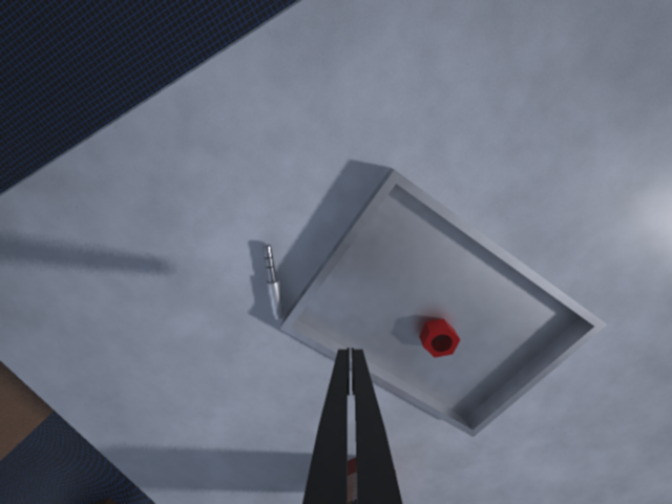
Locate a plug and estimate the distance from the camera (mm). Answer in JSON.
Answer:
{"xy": [273, 284], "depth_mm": 228}

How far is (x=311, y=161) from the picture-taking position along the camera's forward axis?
20.5cm

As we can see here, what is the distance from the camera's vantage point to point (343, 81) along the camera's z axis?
188 millimetres

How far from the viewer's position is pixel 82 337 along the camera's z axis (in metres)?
0.26

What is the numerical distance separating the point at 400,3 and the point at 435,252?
15.8cm

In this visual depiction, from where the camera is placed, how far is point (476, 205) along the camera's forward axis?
21.3cm

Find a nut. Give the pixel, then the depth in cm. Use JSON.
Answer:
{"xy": [442, 344], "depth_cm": 24.5}

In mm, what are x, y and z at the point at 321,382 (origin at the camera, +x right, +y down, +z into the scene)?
(-13, 120, 273)

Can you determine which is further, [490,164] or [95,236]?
[95,236]

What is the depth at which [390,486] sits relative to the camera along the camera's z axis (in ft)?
0.32

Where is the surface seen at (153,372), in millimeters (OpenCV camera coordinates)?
(-167, 110, 273)

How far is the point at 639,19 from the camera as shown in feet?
0.57

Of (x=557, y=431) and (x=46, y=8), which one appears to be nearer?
(x=557, y=431)

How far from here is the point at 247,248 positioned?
0.23 meters

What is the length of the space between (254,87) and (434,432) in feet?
1.09

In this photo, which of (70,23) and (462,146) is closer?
(462,146)

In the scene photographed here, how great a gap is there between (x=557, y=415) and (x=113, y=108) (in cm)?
133.5

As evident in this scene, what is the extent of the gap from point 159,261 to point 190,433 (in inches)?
7.34

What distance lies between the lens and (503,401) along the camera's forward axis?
0.844ft

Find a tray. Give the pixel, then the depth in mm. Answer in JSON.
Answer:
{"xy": [432, 284], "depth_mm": 232}
